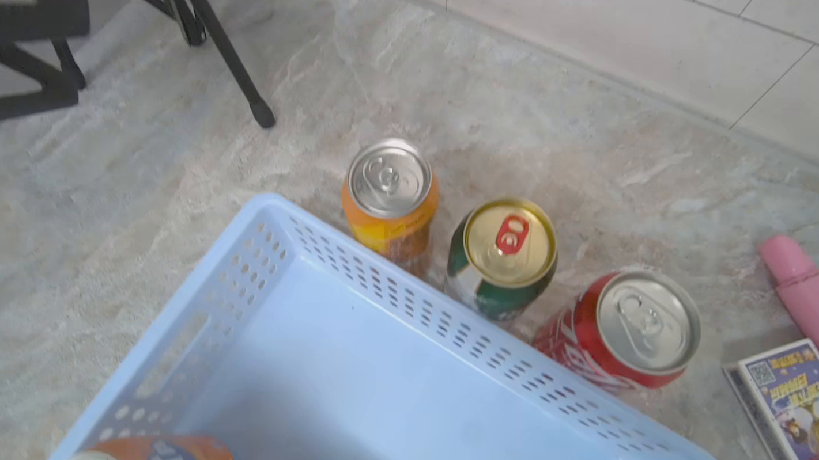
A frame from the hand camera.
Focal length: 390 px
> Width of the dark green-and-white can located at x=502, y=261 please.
71 millimeters
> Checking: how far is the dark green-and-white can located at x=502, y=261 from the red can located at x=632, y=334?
78 millimeters
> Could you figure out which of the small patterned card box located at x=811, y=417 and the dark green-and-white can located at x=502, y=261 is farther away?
the small patterned card box
